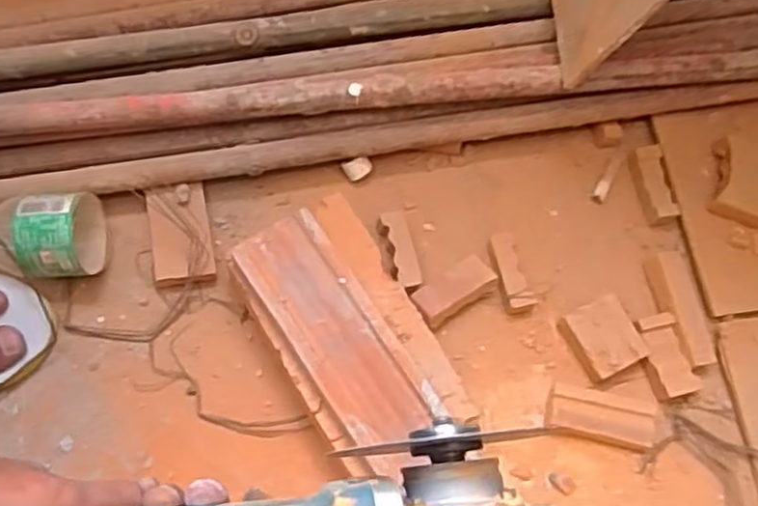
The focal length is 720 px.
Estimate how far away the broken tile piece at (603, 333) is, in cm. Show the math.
Edge pixels: (582, 305), (622, 373)
Physical size ≈ 5.9 cm
Size in the image = √((622 - 582)² + (373 - 305)²) = 79 px
Depth = focal length · physical size / size in the image = 720 · 5.9 / 79 = 53.8 cm
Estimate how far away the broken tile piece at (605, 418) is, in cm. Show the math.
Edge pixels: (546, 407), (667, 436)
Physical size ≈ 9.1 cm
Size in the image = √((667 - 546)² + (436 - 407)²) = 124 px
Depth = focal length · physical size / size in the image = 720 · 9.1 / 124 = 52.8 cm
